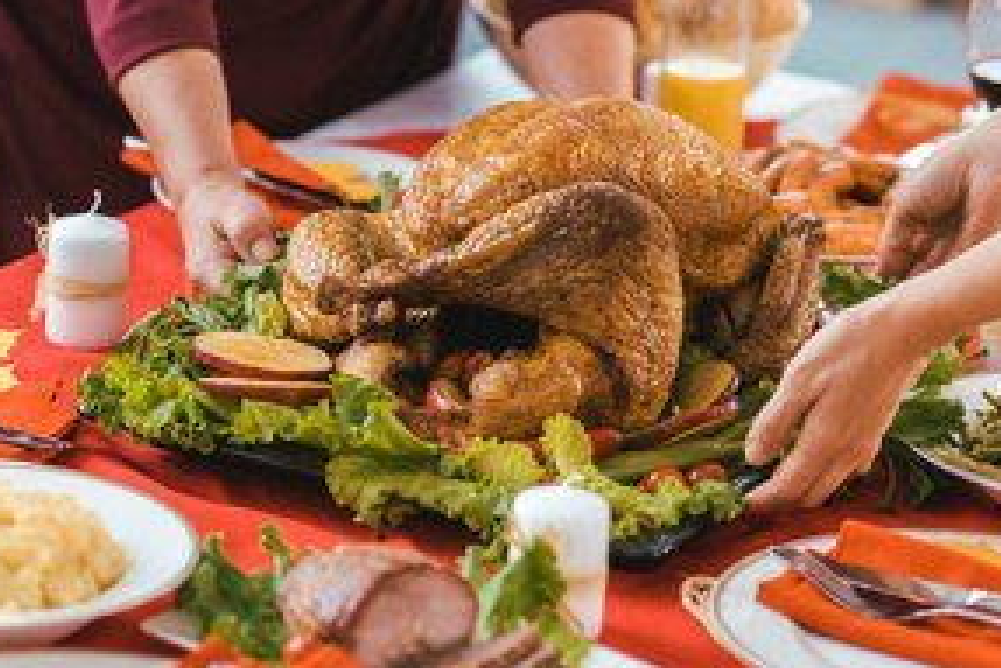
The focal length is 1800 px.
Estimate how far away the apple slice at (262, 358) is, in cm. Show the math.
Edges: (191, 350), (333, 361)
Actual size ≈ 13.0 cm
Apparent size = sqrt((333 - 191)^2 + (361 - 350)^2) = 142 px
Depth = focal length * actual size / apparent size = 1800 * 13.0 / 142 = 164.8 cm
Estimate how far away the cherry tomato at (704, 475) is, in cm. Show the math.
Edges: (684, 476), (729, 472)
Actual size ≈ 3.9 cm
Apparent size = sqrt((729 - 684)^2 + (476 - 472)^2) = 45 px
Depth = focal length * actual size / apparent size = 1800 * 3.9 / 45 = 156.0 cm
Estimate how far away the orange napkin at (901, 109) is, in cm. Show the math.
Edges: (842, 145), (975, 96)
Actual size ≈ 20.6 cm
Apparent size = sqrt((975 - 842)^2 + (145 - 96)^2) = 142 px
Depth = focal length * actual size / apparent size = 1800 * 20.6 / 142 = 261.1 cm
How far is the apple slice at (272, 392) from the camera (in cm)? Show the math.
Edges: (200, 387), (332, 393)
Actual size ≈ 11.8 cm
Apparent size = sqrt((332 - 200)^2 + (393 - 387)^2) = 132 px
Depth = focal length * actual size / apparent size = 1800 * 11.8 / 132 = 160.9 cm
